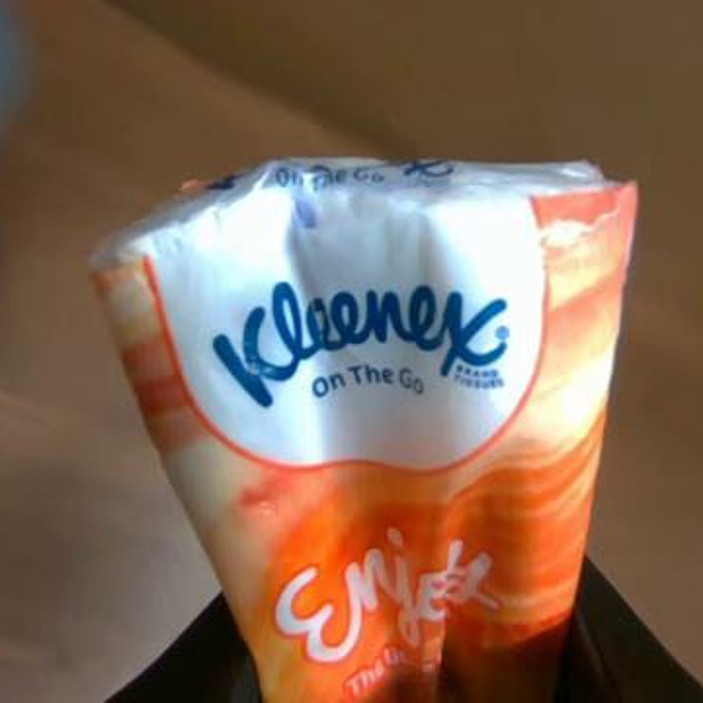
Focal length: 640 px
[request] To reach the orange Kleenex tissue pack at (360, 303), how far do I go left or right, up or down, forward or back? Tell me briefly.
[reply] About 0.1cm to the left, 5.0cm up and 1.6cm back.
